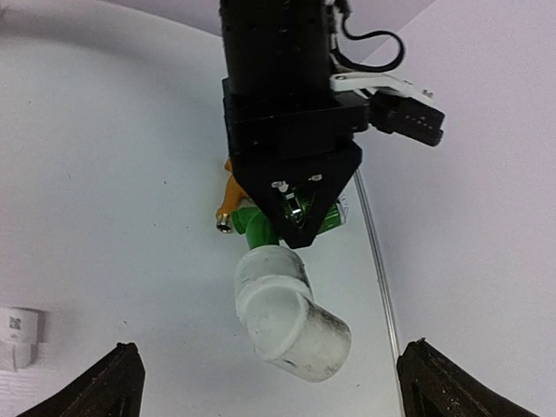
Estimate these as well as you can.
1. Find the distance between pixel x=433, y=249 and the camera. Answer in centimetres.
The depth is 52.0 centimeters.
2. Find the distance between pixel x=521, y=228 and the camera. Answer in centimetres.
The depth is 39.5 centimeters.
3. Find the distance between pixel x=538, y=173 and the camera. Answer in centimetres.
The depth is 37.8 centimeters.
